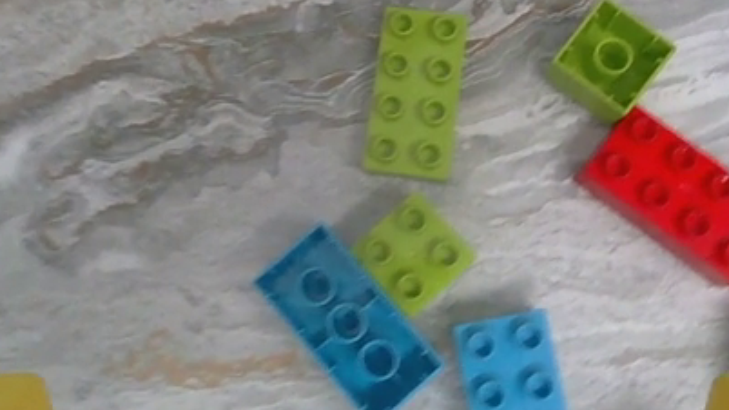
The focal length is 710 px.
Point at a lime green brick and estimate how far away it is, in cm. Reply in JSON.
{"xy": [416, 254], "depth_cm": 24.3}
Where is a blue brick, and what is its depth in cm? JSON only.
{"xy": [354, 331], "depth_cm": 24.1}
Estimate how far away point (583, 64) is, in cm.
26.0
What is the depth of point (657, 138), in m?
0.24
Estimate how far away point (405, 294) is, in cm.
24.1
